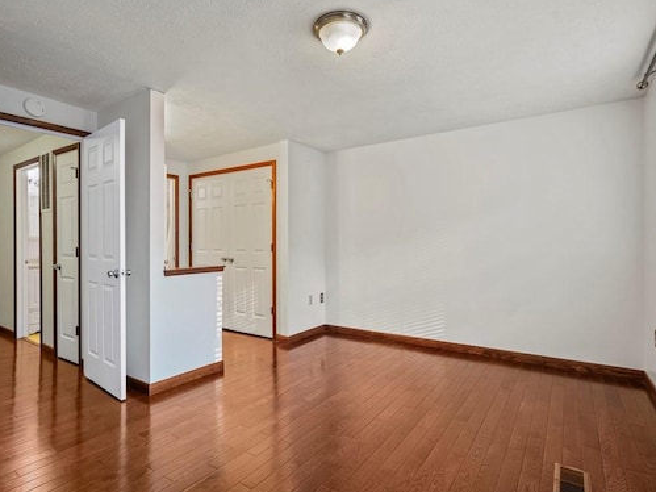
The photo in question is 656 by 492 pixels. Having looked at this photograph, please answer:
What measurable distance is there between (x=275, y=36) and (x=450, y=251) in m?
2.78

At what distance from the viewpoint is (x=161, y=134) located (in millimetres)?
2925

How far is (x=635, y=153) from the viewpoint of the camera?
10.7 ft

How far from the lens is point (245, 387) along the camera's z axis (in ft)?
9.96

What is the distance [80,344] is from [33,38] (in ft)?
8.32

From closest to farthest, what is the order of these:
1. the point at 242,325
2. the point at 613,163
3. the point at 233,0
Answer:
the point at 233,0 → the point at 613,163 → the point at 242,325

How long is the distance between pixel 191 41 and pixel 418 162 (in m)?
2.76

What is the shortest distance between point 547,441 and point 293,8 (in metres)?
2.74

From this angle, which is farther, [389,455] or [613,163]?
[613,163]

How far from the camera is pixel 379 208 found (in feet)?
15.0

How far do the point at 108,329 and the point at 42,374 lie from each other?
1058 mm

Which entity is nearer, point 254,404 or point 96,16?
point 96,16

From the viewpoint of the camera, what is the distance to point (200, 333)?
3.27 meters

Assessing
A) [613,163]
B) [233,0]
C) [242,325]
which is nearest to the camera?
[233,0]

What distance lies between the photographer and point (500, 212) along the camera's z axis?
151 inches

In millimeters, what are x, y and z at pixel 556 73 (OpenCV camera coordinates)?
(1574, -1195, 2741)

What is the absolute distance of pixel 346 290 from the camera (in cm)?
481

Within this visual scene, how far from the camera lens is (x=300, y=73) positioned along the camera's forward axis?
2.64 metres

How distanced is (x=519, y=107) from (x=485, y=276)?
1.59 metres

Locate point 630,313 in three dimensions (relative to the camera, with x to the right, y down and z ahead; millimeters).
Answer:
(2477, 556, 3297)

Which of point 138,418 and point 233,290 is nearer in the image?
point 138,418

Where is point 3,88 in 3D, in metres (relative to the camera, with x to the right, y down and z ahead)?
(-2.34, -1.13, 2.67)

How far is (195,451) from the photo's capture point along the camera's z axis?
2072 mm
